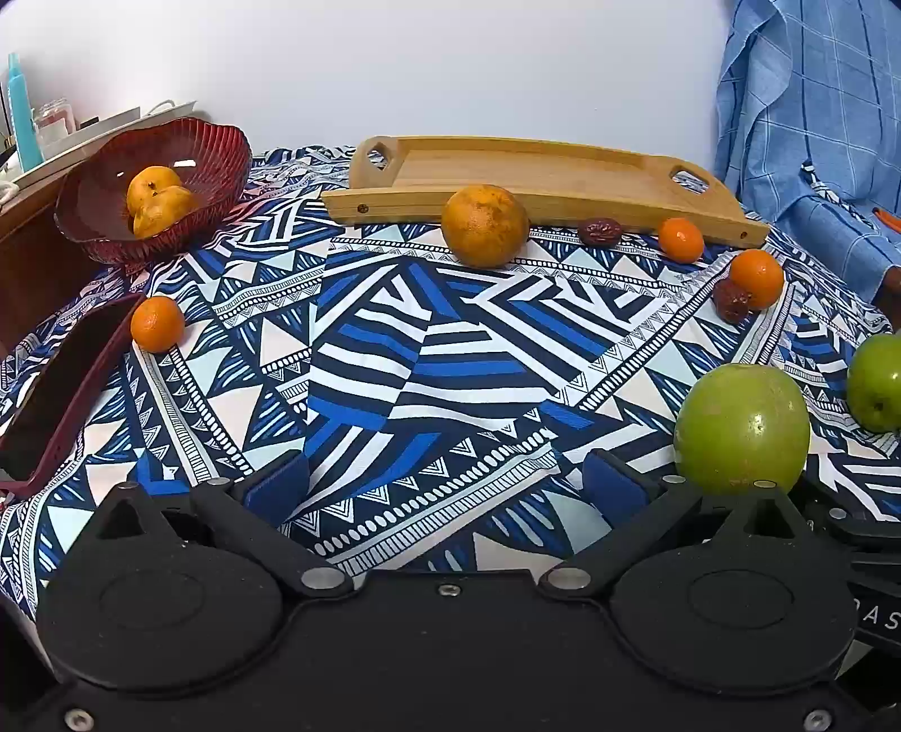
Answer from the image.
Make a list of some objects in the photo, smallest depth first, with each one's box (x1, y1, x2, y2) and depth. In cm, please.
1. orange fruit: [130, 296, 185, 353]; 19.1 cm
2. dried red date: [712, 278, 751, 324]; 20.7 cm
3. orange fruit: [729, 249, 784, 310]; 20.8 cm
4. orange fruit: [441, 185, 529, 267]; 22.3 cm
5. orange fruit: [658, 218, 704, 264]; 25.3 cm
6. dried red date: [578, 218, 623, 247]; 26.4 cm
7. yellow fruit: [133, 186, 196, 239]; 28.6 cm
8. yellow fruit: [126, 166, 181, 216]; 32.2 cm
9. red glass bowl: [54, 118, 251, 265]; 36.6 cm
10. wooden tray: [322, 137, 769, 248]; 37.1 cm

